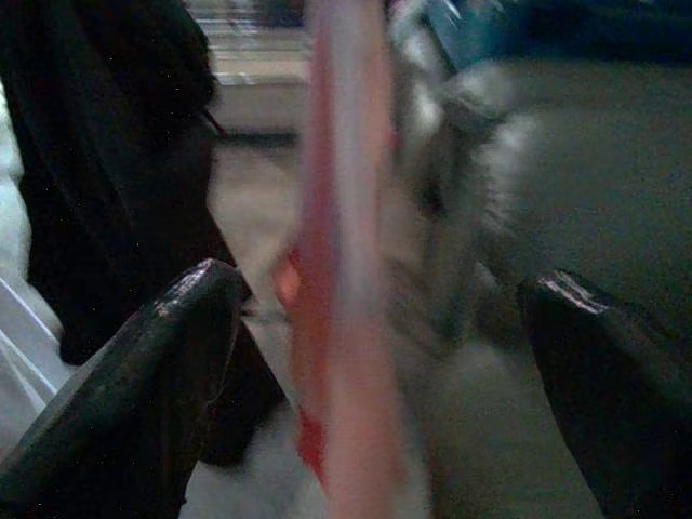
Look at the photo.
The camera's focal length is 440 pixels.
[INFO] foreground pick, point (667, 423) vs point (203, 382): point (667, 423)
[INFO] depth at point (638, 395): 6.4 centimeters
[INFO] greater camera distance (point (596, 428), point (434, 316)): point (434, 316)
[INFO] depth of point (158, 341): 6.6 centimeters
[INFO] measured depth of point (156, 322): 6.9 centimeters
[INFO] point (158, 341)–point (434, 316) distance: 80.3 centimeters
